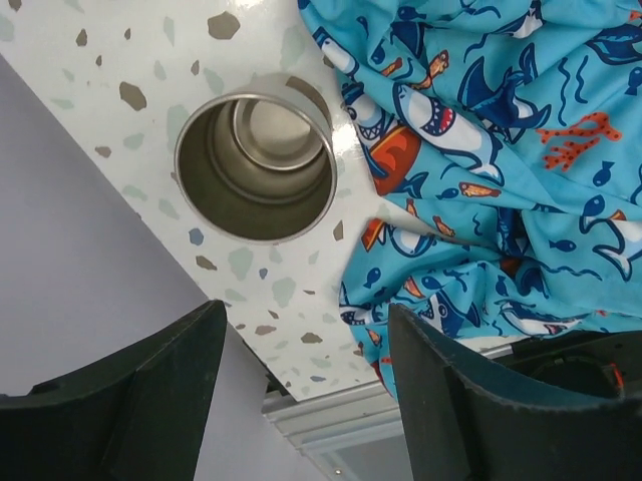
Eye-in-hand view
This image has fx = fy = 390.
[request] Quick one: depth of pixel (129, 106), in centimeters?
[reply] 25.4 centimeters
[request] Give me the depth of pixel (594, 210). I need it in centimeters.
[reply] 22.0 centimeters
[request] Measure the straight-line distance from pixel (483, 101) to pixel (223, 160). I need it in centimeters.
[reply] 15.5 centimeters
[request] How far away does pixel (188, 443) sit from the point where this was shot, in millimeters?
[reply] 106 millimeters
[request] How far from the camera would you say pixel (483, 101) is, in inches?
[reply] 8.6 inches
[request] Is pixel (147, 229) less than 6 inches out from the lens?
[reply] no
